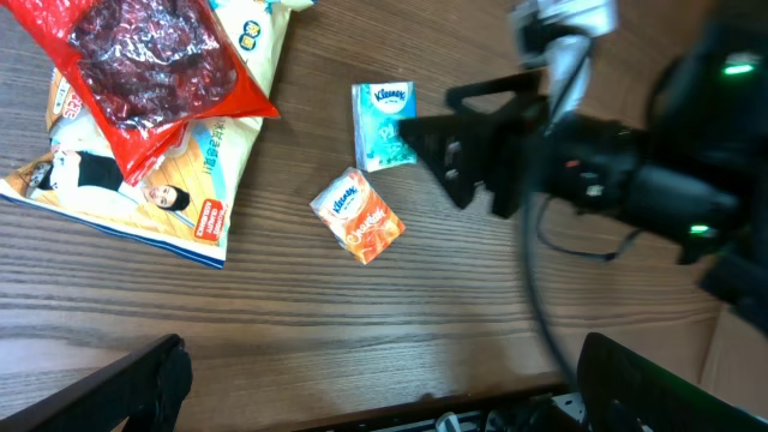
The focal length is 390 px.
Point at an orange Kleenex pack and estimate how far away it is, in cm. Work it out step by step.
Location: (351, 208)
Edge pixels: (331, 184), (384, 249)
Apparent size = √((384 - 331)² + (249 - 184)²) = 84 px
True size ≈ 7.4 cm
Distance from the camera = focal length × true size / apparent size = 390 × 7.4 / 84 = 34.4 cm
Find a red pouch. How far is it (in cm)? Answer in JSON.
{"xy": [142, 54], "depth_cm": 22.2}
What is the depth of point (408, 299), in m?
0.411
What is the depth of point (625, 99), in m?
0.516
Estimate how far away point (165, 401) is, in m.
0.086
